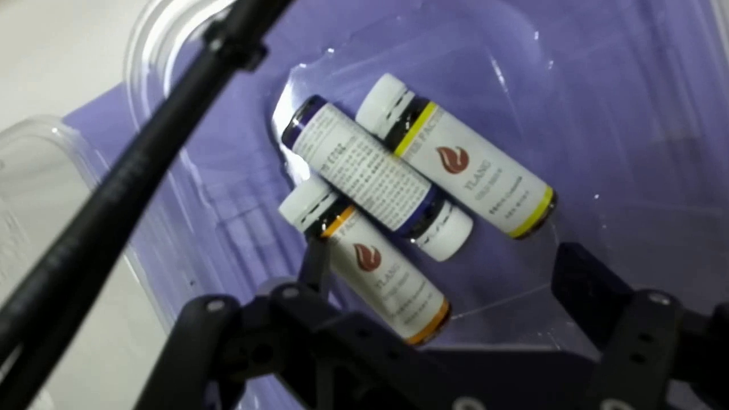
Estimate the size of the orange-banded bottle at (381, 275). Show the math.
True span ≈ 7.7 cm
Edges: (295, 188), (437, 332)
Apparent span = √((437 - 295)² + (332 - 188)²) = 202 px
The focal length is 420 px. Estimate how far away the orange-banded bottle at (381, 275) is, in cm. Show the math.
Distance from the camera = focal length · true span / apparent span = 420 · 7.7 / 202 = 16.0 cm
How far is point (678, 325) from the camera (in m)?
0.103
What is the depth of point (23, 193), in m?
0.196
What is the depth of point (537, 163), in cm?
17.0
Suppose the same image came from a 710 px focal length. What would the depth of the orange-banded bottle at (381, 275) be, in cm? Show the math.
Distance from the camera = focal length · true span / apparent span = 710 · 7.7 / 202 = 27.1 cm
